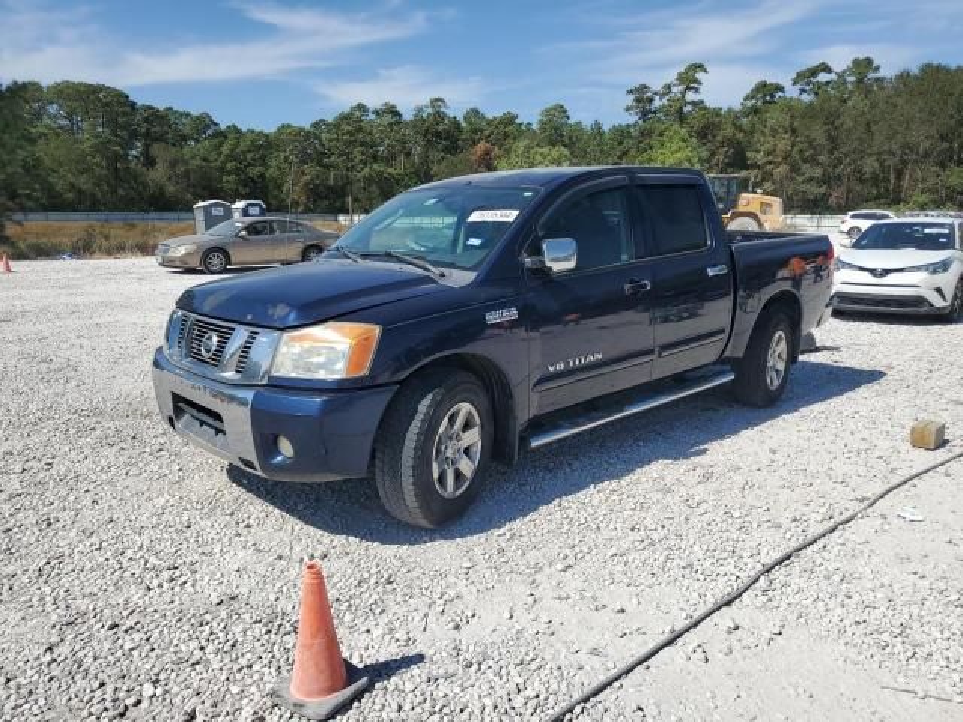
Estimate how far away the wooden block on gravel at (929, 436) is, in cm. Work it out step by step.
Edges: (909, 435), (945, 435)
Physical size ≈ 26.1 cm
Apparent size = 945 − 909 = 36 px
Focal length ≈ 750 px
Depth = focal length × physical size ÷ apparent size = 750 × 26.1 ÷ 36 = 543.8 cm
